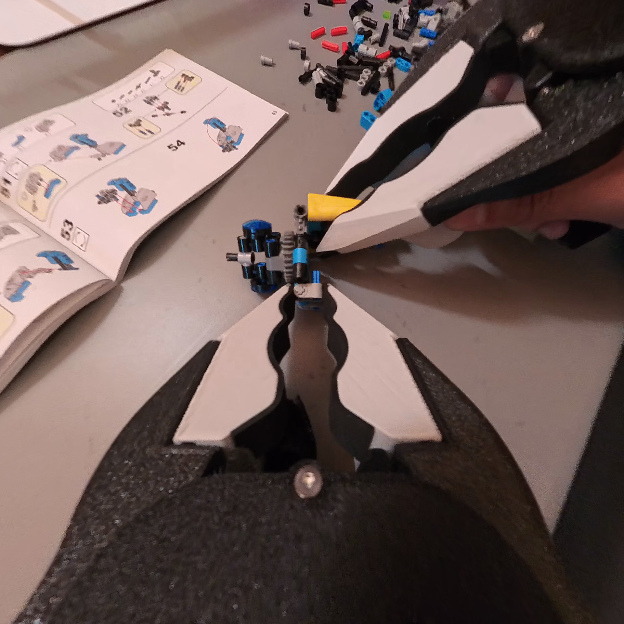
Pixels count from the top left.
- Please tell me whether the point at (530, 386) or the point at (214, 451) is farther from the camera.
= point at (530, 386)
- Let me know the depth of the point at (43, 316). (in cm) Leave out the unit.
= 13.6
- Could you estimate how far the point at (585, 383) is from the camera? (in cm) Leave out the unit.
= 16.2
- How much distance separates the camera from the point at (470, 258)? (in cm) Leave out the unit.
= 18.4
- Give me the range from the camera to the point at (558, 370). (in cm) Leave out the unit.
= 16.3
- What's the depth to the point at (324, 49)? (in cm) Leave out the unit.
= 24.4
